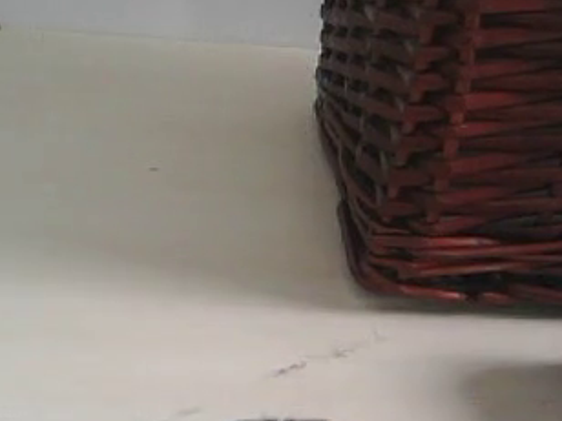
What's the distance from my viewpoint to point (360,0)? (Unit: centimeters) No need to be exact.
43
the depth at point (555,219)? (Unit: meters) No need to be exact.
0.39
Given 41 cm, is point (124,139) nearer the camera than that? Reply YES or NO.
NO
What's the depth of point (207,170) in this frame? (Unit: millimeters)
519
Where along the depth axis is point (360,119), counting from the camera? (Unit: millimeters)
441
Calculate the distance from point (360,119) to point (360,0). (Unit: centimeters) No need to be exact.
6
